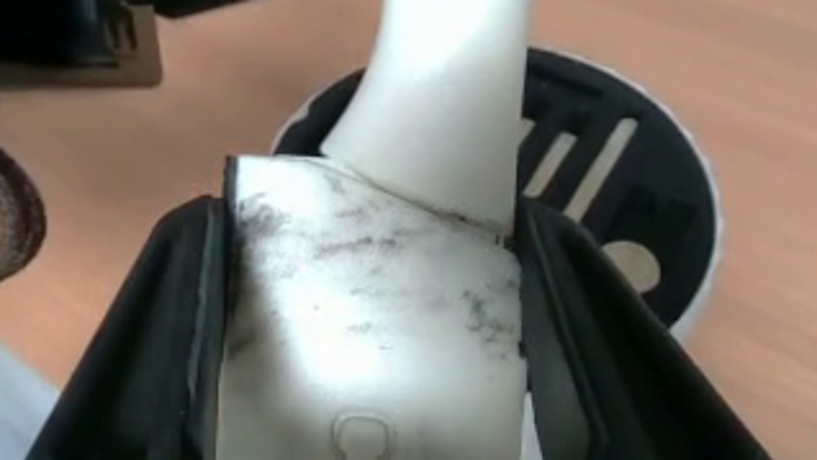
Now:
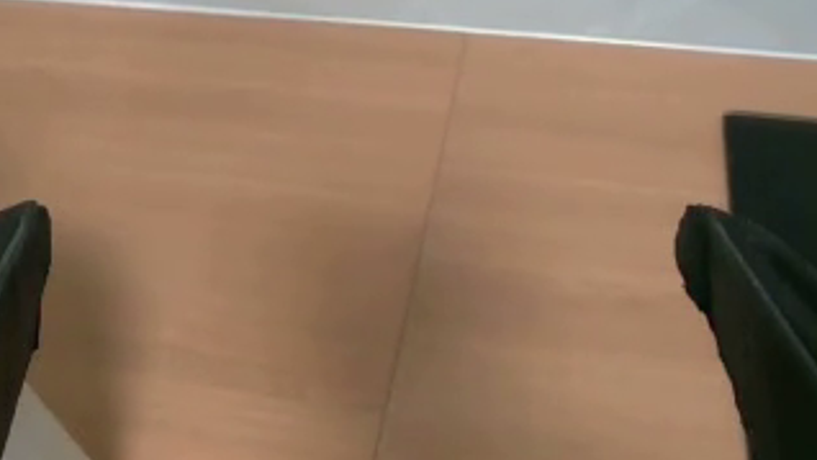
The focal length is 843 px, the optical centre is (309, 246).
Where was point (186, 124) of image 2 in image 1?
[710, 46]
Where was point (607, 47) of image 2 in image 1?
out of view
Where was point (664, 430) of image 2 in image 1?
out of view
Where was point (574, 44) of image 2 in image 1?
out of view
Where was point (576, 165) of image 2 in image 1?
out of view
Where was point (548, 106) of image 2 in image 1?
out of view
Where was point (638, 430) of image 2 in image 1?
out of view
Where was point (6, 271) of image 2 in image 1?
on the gripper
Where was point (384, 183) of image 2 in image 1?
out of view
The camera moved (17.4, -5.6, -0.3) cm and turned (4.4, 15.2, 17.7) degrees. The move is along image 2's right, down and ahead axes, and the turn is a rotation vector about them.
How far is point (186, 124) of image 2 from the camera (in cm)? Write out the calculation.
Same point in image 1: (710, 46)
Lens distortion: small
Corrected for the turn = (710, 46) rotated by (-4.4, -15.2, -17.7) degrees = (399, 55)
Disparity in x = 399 - 186 = 213 px
Pixels from centre = 399 - 309 = 90 px
Depth = (focal length * move right - pixels from centre * move ahead) / disparity = (843 * 17.4 - 90 * (-0.3)) / 213 = (14668.2 - (-27)) / 213 = 14695.2 / 213 = 69.0 cm
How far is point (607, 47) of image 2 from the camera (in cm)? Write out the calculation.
Same point in image 1: out of view, so can't triangulate
Depth ~ 64.6 cm
